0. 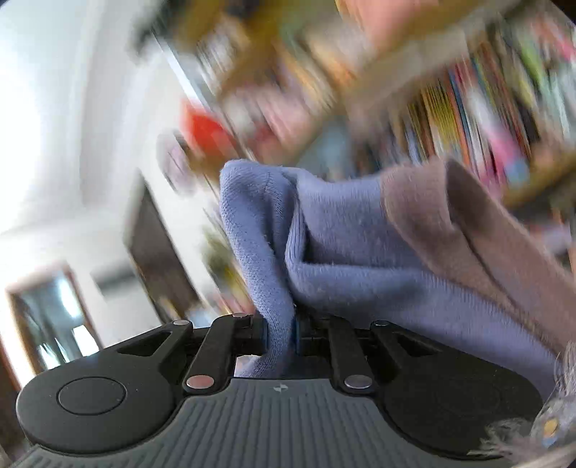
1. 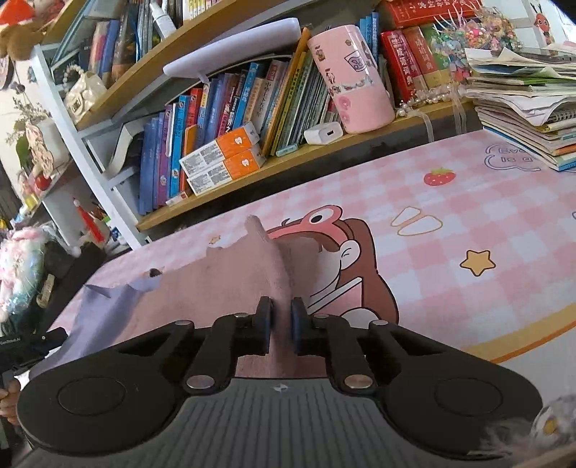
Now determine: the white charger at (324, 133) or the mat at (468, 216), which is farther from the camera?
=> The white charger
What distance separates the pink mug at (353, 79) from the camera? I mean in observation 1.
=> Approximately 31.7 cm
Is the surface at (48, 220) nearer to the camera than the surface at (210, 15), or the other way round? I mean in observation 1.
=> The surface at (210, 15)
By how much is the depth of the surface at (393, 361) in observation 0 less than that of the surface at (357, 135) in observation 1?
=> 31.0 cm
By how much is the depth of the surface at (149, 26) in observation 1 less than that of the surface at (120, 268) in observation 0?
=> 210.2 cm
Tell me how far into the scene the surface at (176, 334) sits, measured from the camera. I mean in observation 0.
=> Approximately 7.8 cm
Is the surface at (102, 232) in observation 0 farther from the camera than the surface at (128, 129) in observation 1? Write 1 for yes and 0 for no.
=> 1
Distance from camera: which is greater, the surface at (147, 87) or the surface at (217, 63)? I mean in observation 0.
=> The surface at (147, 87)
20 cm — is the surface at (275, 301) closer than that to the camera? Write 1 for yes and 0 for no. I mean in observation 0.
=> 1
